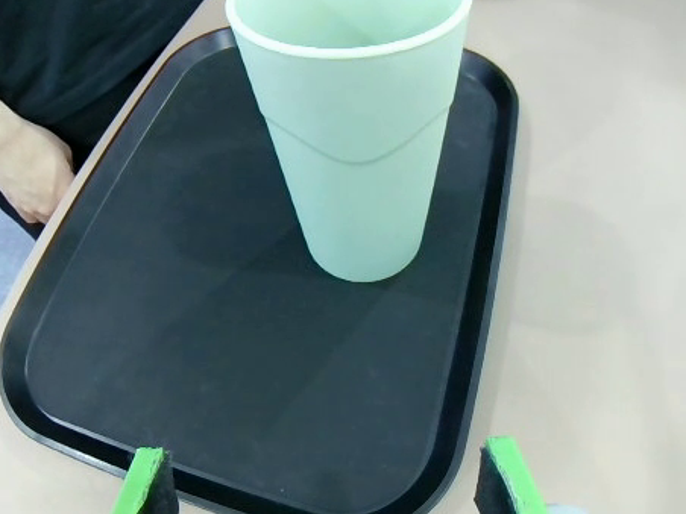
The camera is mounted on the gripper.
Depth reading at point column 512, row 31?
about 42.1 cm
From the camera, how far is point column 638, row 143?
about 35.1 cm
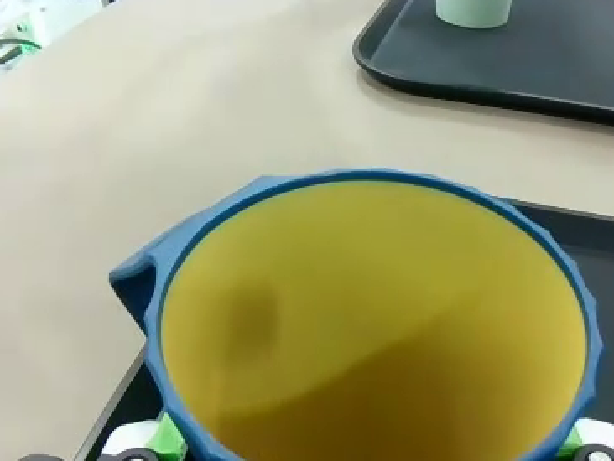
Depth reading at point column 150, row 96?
about 43.5 cm
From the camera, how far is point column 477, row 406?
about 13.6 cm
